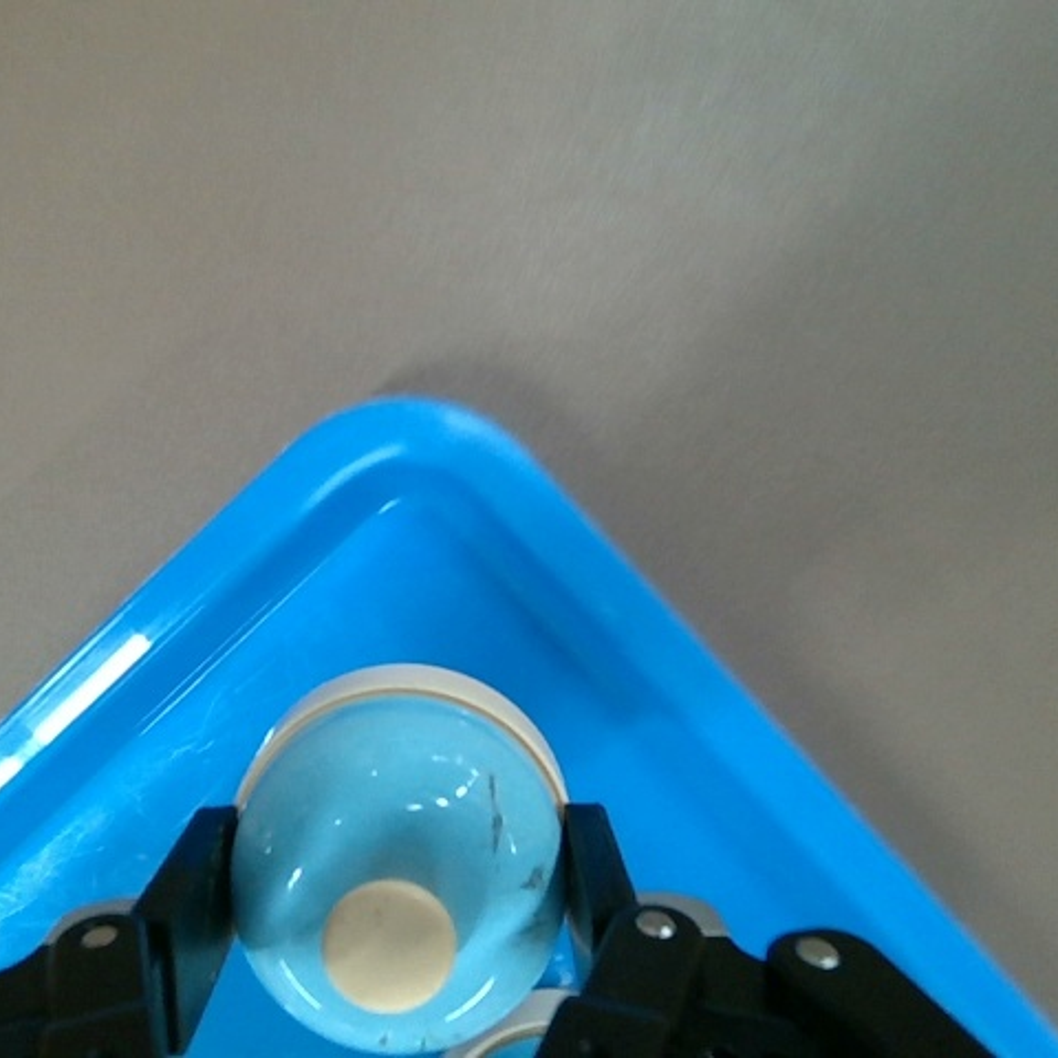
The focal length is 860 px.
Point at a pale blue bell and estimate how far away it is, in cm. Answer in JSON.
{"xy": [393, 851], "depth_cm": 12.7}
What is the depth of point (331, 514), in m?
0.201
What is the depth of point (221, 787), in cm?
22.9
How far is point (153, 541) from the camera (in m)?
0.225
